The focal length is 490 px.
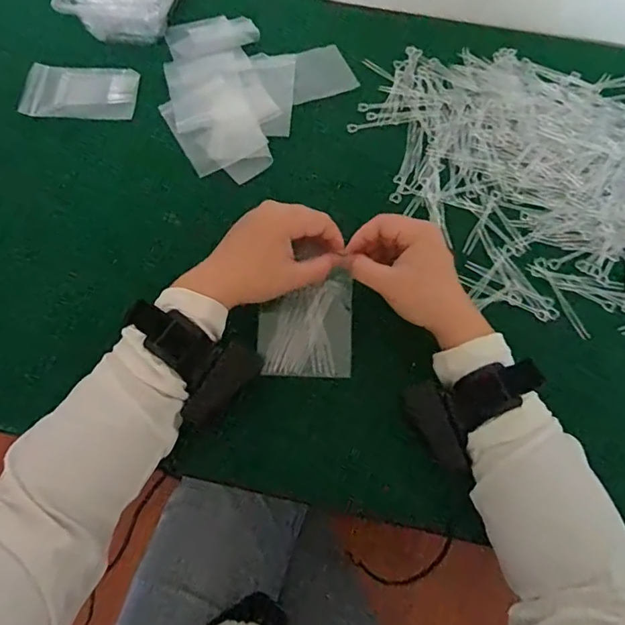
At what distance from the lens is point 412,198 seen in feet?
1.653

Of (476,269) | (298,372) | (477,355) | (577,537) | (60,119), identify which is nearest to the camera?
(577,537)

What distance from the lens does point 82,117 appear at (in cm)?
54.2

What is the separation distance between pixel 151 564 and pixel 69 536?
23.1 cm

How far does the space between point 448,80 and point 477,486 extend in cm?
45.6

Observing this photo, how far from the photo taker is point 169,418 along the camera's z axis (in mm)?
368

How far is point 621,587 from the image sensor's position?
292mm

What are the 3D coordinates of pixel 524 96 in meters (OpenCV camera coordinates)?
(0.236, -0.241, 0.547)

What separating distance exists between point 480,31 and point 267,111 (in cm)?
30.4

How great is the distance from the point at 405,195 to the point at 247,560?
1.336 feet

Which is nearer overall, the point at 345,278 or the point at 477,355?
the point at 477,355

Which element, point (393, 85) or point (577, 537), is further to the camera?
point (393, 85)

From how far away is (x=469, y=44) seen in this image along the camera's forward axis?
605 mm

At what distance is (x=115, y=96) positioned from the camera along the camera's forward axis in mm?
550

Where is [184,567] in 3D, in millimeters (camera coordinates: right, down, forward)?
(-131, 260, 498)

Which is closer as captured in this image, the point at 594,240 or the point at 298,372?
the point at 298,372

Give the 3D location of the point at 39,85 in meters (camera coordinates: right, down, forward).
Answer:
(-0.305, -0.254, 0.548)

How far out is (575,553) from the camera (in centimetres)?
30.6

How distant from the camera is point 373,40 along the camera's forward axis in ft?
1.991

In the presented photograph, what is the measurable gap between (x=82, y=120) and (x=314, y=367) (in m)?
0.383

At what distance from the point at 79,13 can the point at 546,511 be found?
677mm

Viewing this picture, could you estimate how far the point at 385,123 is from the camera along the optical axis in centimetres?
55.0

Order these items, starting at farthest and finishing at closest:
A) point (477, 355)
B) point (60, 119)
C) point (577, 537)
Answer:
point (60, 119) → point (477, 355) → point (577, 537)
